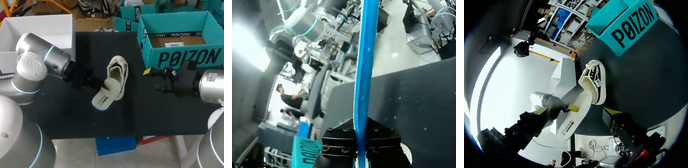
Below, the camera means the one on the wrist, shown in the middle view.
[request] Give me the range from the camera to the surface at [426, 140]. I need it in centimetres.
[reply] 12.7 centimetres
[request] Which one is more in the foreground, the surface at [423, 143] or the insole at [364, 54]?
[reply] The insole at [364, 54]
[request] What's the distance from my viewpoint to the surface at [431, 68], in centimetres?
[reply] 16.0 centimetres
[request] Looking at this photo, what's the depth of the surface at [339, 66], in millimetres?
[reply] 3284 millimetres
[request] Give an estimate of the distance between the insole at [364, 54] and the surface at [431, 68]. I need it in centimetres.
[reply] 17.6 centimetres
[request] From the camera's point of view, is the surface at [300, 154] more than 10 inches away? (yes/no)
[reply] Yes
